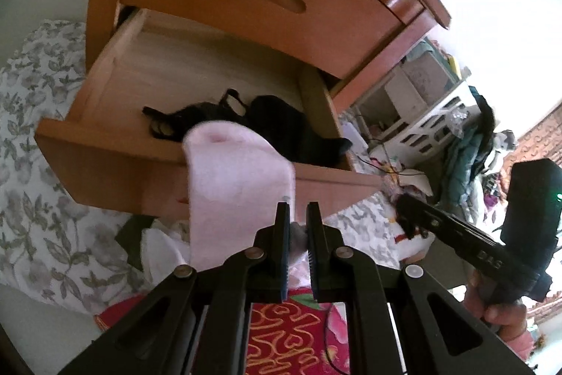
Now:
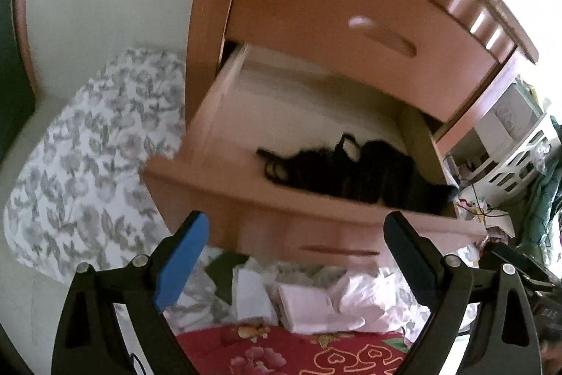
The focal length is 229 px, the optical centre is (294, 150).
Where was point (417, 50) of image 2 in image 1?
[306, 6]
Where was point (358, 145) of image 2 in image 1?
[244, 100]
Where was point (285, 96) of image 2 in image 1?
[179, 56]
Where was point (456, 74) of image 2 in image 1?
[351, 31]
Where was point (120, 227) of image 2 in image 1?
[39, 207]
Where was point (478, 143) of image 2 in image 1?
[391, 106]
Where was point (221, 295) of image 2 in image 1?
[133, 262]
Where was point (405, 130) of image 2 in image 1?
[302, 88]
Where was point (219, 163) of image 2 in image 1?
[110, 125]
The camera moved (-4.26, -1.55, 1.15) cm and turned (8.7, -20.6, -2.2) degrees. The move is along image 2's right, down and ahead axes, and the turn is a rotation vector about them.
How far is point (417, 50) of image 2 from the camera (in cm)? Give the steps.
Match in image 1: (306, 6)
Lens distortion: too large to triangulate
Depth by eye ≈ 24.0 cm
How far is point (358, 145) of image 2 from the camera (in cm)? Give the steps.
Match in image 1: (244, 100)
Lens distortion: small
With the camera's turn undone = (244, 100) rotated by (-8.7, 20.6, 2.2) degrees = (329, 136)
Parallax in x = 329 − 358 = -29 px
Pixels from centre = 329 − 294 = 35 px
Depth = (focal length × move right − pixels from centre × move ahead) / parallax = (229 × (-4.26) − 35 × 1.15) / (-29) = (-975.54 − 40.25) / (-29) = -1015.79 / (-29) = 35.0 cm
